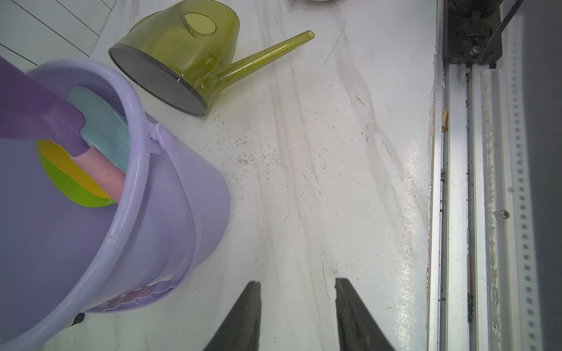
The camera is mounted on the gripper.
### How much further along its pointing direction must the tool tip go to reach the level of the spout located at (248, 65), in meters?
~0.25 meters

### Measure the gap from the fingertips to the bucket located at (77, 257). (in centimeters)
~27 centimeters

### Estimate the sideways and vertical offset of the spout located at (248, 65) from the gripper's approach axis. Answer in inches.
2 inches to the left; 4 inches up

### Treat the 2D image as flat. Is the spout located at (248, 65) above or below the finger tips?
above

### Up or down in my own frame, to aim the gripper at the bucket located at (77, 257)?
down

